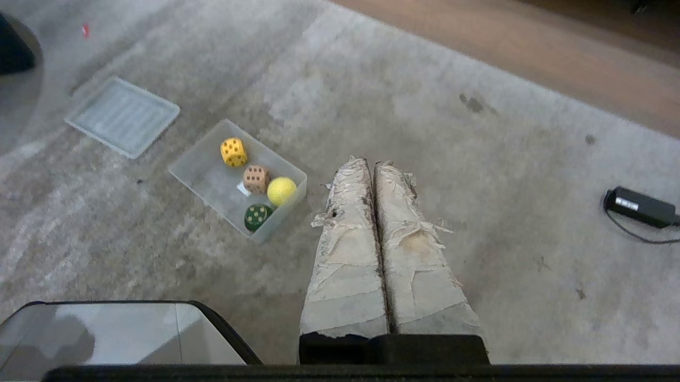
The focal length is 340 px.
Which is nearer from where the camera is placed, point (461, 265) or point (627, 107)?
point (461, 265)

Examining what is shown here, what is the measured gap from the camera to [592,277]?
68.6cm

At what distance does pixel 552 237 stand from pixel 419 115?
1.380 feet

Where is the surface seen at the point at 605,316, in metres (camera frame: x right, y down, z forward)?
(0.519, 0.240, 0.654)

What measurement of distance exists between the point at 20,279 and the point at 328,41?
3.190 feet

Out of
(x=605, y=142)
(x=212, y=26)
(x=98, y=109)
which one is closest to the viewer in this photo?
(x=605, y=142)

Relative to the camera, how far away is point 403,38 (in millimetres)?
1024

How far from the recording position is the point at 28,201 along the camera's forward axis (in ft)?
2.706

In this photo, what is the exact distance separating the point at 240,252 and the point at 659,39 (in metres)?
1.306

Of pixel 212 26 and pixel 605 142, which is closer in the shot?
pixel 605 142

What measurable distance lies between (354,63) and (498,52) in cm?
42.2

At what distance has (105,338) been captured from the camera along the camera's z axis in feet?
1.409

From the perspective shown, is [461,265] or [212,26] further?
[212,26]

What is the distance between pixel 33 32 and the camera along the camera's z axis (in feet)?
3.701

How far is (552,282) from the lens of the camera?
0.682 meters

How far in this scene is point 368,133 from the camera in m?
0.867

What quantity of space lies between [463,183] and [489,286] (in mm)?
237

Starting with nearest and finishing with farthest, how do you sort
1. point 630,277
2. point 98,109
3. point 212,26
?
point 630,277 → point 98,109 → point 212,26

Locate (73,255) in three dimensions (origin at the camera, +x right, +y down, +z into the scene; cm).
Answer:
(-59.5, 13.9, 75.6)

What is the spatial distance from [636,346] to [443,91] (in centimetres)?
69.2

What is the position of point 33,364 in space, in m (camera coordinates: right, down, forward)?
(-0.380, 0.212, 0.421)

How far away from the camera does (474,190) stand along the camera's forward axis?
0.779 m

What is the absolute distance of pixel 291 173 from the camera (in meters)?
0.759
